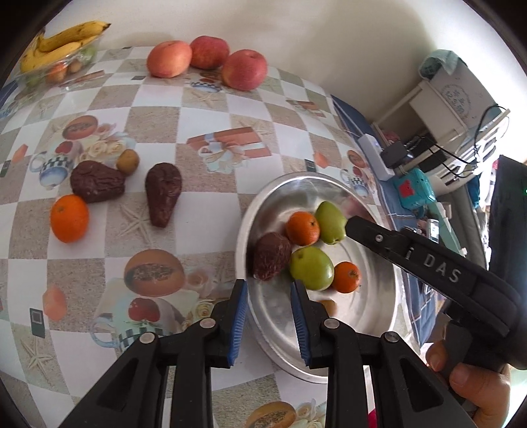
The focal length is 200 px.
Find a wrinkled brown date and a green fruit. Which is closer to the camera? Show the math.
Wrinkled brown date: pixel (107, 178), depth ≈ 12.6 cm
Green fruit: pixel (310, 265), depth ≈ 17.7 cm
Comparison: 12.6 < 17.7
Closer: wrinkled brown date
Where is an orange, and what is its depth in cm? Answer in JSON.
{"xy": [302, 229], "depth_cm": 19.8}
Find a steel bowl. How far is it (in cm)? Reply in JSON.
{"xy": [368, 309], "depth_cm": 23.2}
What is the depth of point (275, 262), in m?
0.172
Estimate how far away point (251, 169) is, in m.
0.224
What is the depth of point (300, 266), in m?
0.179
